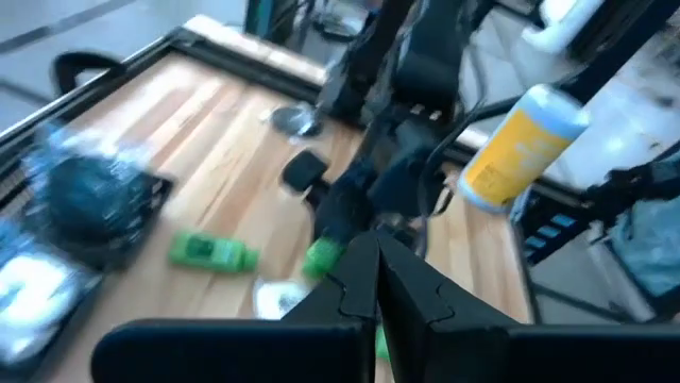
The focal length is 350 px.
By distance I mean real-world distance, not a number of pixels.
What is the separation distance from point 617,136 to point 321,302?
4551 mm

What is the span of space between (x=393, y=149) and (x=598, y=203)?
69.6cm

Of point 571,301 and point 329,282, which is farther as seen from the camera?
point 571,301

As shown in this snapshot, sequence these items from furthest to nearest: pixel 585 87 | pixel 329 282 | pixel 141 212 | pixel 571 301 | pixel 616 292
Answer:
pixel 616 292, pixel 571 301, pixel 585 87, pixel 141 212, pixel 329 282

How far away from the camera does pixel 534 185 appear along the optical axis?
744mm

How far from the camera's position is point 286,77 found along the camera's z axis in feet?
2.362

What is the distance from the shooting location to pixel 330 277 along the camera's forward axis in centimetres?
7.5

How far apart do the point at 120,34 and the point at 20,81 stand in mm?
738

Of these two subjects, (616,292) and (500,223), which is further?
(616,292)

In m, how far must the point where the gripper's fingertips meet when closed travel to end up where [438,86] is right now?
0.266

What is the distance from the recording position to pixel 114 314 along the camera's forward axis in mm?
338

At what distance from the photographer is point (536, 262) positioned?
2.849 feet

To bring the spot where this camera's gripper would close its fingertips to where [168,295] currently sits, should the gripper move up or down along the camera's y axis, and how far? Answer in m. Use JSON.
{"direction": "down", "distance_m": 0.089}

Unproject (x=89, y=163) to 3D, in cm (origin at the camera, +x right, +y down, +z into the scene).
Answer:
(-26.7, -3.3, 36.0)

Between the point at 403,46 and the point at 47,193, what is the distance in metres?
0.391

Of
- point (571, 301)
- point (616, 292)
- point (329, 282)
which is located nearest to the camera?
point (329, 282)

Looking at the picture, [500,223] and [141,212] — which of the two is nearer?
[141,212]

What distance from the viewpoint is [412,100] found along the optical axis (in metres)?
0.338

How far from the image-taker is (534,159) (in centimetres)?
56.6

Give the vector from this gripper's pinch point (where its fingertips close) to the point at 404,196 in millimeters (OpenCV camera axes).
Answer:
(45, -17, 196)

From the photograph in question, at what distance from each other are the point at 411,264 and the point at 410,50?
0.961ft

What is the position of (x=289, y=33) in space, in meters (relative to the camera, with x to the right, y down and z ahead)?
(-0.365, -1.116, 2.380)

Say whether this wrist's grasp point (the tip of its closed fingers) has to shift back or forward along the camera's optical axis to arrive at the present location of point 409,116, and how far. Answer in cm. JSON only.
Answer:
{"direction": "forward", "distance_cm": 22.5}

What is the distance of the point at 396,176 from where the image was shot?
0.297 meters

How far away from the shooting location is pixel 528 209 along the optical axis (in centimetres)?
76.6

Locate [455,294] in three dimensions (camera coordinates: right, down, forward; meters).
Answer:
(0.022, 0.019, 0.066)

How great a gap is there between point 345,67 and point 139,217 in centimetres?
43.3
